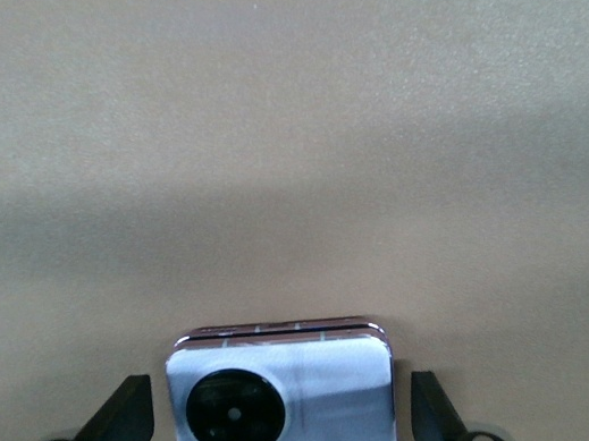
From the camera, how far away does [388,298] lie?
5.90 inches

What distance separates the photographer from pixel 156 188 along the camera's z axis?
14.8cm

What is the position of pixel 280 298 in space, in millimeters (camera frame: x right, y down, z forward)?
(-5, 27, 152)

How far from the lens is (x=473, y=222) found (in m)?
0.14

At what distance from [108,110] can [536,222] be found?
0.14 metres

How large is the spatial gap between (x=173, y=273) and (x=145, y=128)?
4.9 centimetres

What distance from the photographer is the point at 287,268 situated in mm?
150

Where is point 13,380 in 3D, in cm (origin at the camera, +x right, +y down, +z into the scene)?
(-10.3, 5.8, 16.3)

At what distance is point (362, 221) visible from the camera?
0.478ft

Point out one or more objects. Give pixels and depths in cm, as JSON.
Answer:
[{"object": "phone", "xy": [283, 406], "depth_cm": 13.9}]

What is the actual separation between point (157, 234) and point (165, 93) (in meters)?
0.05

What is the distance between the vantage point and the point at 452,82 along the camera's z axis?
136 mm

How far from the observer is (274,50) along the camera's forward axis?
0.453 ft

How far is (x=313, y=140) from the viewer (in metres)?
0.14

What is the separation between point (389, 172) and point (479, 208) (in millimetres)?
32
